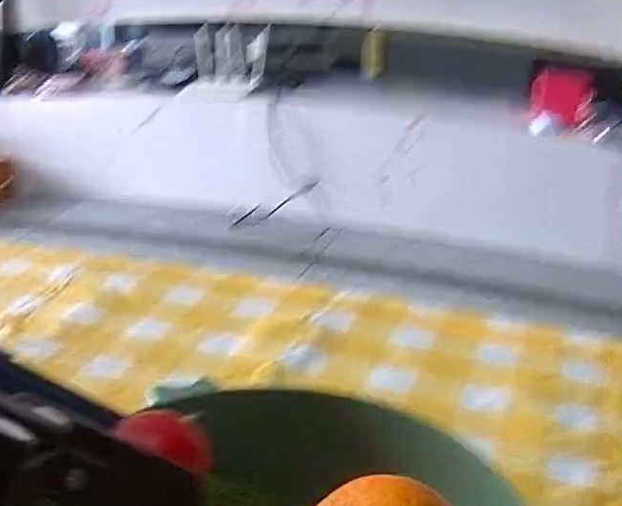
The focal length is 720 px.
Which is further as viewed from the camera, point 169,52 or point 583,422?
point 169,52

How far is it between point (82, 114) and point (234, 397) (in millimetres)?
1812

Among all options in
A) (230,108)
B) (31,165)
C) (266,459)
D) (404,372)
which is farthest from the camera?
(31,165)

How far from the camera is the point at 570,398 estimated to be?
1.438 feet

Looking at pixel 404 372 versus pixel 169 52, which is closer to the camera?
pixel 404 372

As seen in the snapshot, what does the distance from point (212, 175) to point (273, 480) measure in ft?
5.289

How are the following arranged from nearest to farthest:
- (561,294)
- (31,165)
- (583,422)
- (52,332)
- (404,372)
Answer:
(583,422) → (404,372) → (52,332) → (561,294) → (31,165)

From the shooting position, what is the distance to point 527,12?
5.607 feet

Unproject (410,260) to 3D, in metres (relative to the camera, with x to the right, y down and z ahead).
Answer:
(0.227, 0.015, 1.643)

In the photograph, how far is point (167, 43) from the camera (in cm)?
208.1

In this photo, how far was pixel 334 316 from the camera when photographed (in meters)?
0.535

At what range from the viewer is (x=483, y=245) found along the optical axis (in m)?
1.716

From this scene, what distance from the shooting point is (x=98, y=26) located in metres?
2.150

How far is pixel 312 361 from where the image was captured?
0.480 meters

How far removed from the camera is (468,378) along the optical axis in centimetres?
46.1

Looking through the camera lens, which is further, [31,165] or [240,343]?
[31,165]

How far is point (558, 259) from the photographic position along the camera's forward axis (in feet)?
5.436

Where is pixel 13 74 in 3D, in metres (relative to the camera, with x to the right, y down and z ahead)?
(-0.991, -0.638, 2.242)

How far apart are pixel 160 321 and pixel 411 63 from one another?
151.0cm

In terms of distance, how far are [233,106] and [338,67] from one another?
0.338 meters

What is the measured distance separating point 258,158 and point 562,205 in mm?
749

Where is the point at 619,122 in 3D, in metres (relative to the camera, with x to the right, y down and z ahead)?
(0.746, -0.351, 1.658)

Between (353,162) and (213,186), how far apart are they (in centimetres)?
37.9
